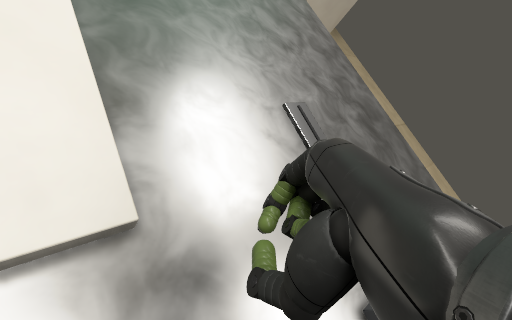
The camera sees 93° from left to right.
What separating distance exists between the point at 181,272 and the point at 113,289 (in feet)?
0.15

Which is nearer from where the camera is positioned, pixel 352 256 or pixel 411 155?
pixel 352 256

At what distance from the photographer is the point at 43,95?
17.8 cm

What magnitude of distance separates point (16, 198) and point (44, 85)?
90mm

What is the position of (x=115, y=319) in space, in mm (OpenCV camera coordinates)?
(-90, 102, 155)

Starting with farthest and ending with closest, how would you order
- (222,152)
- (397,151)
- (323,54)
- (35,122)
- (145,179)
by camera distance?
1. (323,54)
2. (397,151)
3. (222,152)
4. (145,179)
5. (35,122)

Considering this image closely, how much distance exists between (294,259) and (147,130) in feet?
0.62

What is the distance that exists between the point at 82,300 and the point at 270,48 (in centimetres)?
42.9

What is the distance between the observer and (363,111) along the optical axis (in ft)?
1.68

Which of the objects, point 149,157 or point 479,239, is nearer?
point 479,239

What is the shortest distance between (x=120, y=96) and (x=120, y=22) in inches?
4.43

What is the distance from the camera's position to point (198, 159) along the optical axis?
0.25 m

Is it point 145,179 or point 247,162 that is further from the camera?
point 247,162

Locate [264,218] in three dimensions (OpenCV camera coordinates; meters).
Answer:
(0.006, 0.042, 0.175)

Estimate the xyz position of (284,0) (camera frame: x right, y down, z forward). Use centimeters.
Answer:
(7.0, -39.2, 59.7)

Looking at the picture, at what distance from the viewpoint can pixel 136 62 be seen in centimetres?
26.6

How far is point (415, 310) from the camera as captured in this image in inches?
2.38

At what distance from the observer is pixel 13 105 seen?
0.17 metres

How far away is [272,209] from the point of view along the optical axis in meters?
0.18

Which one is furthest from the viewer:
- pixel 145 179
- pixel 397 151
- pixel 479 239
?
pixel 397 151

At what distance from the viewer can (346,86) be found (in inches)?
20.96

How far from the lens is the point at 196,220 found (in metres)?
0.21

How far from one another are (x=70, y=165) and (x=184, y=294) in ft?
0.40
